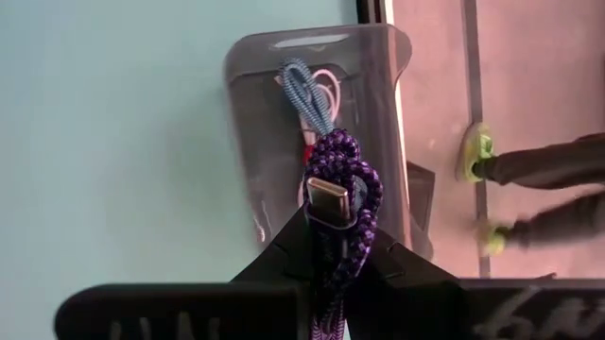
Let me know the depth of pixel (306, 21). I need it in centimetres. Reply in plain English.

The estimated depth of pixel (306, 21) from the camera is 27.5 cm.

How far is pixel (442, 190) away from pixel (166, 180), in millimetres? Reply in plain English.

Pixel (166, 180) lies at a distance from pixel (442, 190) of about 1318 mm.

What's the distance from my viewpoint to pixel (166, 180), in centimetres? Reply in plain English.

The distance from the camera to pixel (166, 180) is 25.2 cm.

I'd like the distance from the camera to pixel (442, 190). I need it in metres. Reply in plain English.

Pixel (442, 190) is at a depth of 1.344 m.

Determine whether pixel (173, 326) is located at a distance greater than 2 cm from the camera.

Yes

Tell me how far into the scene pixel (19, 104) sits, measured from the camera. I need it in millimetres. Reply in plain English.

Along the camera's viewing axis, pixel (19, 104) is 211 mm out.

